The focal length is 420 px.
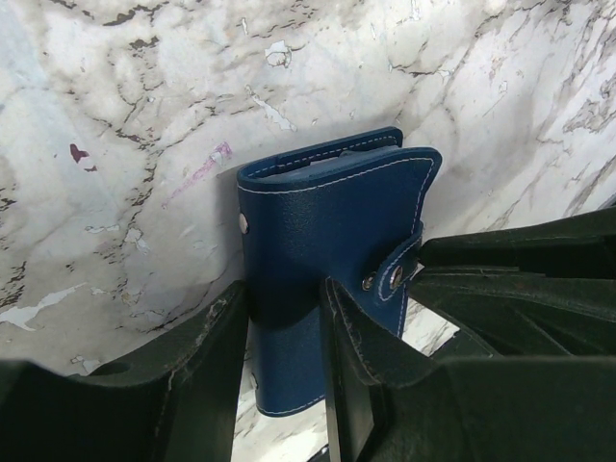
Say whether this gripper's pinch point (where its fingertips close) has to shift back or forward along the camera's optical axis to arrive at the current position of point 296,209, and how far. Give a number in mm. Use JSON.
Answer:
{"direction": "back", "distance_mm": 21}

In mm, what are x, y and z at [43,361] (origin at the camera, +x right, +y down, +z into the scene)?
(-76, 37, 117)

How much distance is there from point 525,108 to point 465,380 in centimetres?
22.7

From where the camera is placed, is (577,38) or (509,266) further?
(577,38)

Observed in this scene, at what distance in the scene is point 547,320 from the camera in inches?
5.39

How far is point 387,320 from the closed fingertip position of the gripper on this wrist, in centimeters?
5.4

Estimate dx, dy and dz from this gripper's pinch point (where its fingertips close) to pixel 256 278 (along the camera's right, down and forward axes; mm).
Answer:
(-8, -5, -12)

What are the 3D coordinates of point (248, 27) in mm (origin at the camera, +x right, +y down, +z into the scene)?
(-16, -56, 114)

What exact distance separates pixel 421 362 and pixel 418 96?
0.122m

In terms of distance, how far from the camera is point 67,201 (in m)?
0.104

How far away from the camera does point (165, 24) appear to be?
0.101 metres

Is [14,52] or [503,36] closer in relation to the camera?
[14,52]

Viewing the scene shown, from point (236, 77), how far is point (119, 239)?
2.20 inches

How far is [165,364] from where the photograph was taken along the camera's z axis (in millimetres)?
74

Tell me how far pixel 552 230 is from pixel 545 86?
120mm

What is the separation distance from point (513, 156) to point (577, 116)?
0.226 ft

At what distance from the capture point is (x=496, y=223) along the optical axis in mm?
258

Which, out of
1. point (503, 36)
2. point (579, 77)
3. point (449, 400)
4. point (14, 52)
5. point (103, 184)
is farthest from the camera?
point (579, 77)

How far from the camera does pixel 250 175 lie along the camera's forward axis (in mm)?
128

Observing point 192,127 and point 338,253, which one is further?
point 338,253

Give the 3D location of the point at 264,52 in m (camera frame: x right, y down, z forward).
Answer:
(-0.013, -0.051, 0.119)

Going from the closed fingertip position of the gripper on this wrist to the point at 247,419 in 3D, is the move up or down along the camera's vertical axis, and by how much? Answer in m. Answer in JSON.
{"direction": "down", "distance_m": 0.065}

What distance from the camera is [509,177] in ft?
0.796

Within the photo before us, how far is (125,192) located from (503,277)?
0.123 metres

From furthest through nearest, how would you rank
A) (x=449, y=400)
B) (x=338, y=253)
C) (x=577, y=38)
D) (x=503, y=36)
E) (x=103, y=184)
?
1. (x=577, y=38)
2. (x=503, y=36)
3. (x=338, y=253)
4. (x=103, y=184)
5. (x=449, y=400)

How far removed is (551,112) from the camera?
0.241m

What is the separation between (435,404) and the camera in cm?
3.6
